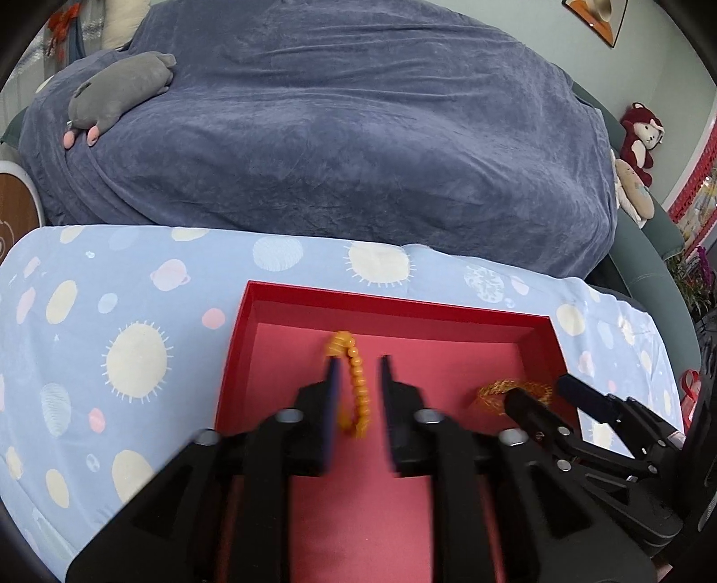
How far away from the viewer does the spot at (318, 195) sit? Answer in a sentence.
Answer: I'd say 0.624 m.
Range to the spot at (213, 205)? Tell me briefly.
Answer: Maybe 0.601 m.
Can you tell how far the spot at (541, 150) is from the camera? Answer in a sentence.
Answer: The camera is 0.786 m from the spot at (541, 150).
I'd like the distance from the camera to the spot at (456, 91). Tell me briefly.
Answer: Depth: 0.730 m.
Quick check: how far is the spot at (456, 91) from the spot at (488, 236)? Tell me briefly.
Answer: Estimated: 0.533 m.
